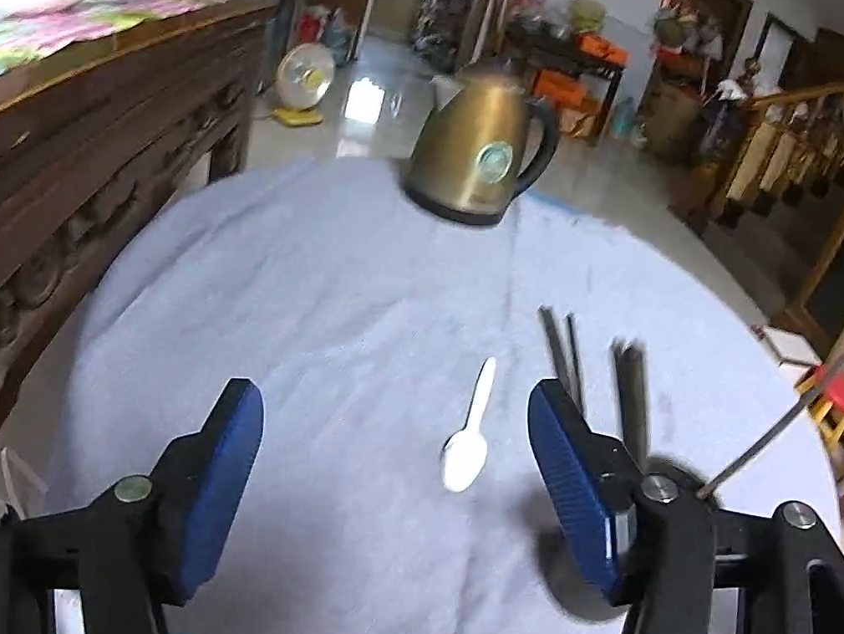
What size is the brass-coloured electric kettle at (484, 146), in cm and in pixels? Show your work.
Real size: about 21.8 cm
Edges: (438, 215), (523, 89)
Size in pixels = sqrt((523 - 438)^2 + (215 - 89)^2) = 152 px
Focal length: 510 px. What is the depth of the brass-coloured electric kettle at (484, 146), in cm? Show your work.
Distance = focal length * real size / size in pixels = 510 * 21.8 / 152 = 73.1 cm
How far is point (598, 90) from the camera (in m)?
3.989
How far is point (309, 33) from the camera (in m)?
3.882
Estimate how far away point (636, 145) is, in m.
4.467
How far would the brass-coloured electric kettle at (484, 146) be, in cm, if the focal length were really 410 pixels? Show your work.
Distance = focal length * real size / size in pixels = 410 * 21.8 / 152 = 58.8 cm
